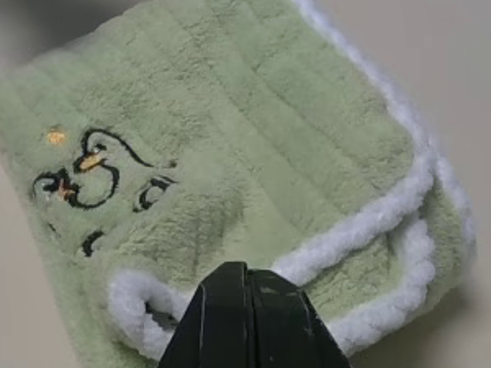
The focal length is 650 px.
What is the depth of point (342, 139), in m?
0.200
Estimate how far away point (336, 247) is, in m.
0.179
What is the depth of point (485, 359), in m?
0.208
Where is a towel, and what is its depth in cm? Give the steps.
Position in the image: (215, 128)
Opposite edges: (45, 258), (415, 112)
Span in the image = √((415 - 45)² + (258 - 112)²) = 398 px
Actual span ≈ 12.9 cm
Depth = focal length × actual span / span in the image = 650 × 12.9 / 398 = 21.1 cm
